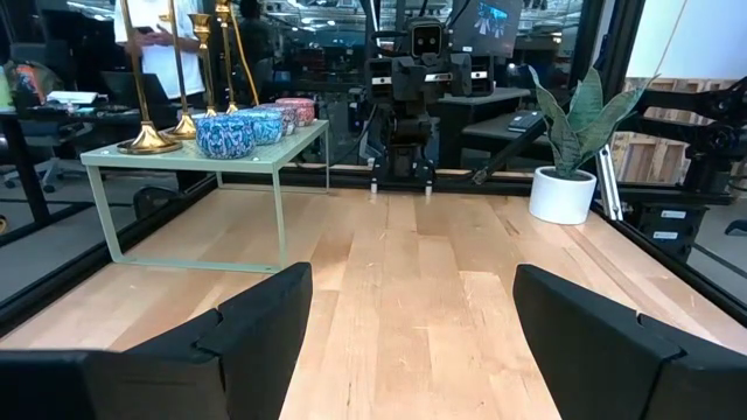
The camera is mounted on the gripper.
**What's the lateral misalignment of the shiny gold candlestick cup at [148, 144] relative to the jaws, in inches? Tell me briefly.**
11 inches left, more or less.

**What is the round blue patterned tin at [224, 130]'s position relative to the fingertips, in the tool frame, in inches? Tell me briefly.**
The fingertips need to go 7 inches left, 0 inches up and 12 inches forward.

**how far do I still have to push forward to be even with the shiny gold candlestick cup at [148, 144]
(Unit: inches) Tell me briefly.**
Around 13 inches to go.

